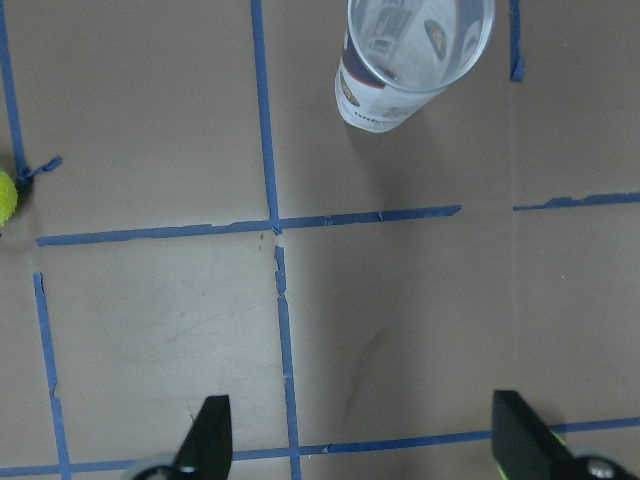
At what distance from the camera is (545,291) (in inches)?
18.60

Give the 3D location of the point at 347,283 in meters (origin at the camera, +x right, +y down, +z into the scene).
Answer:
(0.023, 0.045, 0.467)

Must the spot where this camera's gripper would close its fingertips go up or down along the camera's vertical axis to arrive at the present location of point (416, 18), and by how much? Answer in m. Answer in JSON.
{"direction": "up", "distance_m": 0.205}

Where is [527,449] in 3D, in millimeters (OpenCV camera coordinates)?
(53, 55, 121)

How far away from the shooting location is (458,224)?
462 millimetres

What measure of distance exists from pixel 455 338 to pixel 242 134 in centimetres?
29.7

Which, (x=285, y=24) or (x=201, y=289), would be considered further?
(x=201, y=289)

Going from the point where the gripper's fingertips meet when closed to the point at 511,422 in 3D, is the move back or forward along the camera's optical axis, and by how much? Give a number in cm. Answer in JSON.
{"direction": "back", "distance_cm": 2.9}

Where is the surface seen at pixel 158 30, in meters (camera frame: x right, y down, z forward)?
(-0.156, -0.196, 0.433)

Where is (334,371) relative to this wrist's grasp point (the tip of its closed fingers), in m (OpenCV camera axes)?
(-0.001, 0.078, 0.317)

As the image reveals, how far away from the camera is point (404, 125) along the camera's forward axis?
1.475 feet

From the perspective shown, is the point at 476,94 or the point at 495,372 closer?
the point at 476,94

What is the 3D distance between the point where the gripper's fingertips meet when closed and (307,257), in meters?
0.307

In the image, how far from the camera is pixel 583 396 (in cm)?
48.7

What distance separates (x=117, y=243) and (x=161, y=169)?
0.282 feet

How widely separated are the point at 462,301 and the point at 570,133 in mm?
196

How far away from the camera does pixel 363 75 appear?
266 mm

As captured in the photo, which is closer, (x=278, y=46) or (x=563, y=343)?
(x=278, y=46)

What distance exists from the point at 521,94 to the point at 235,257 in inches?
12.67

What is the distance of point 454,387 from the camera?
1.583 feet

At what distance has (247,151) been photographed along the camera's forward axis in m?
0.449

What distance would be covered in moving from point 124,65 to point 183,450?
417 millimetres

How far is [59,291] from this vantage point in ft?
1.513

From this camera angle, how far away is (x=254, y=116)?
1.460 ft

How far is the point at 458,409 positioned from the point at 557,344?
0.403 feet
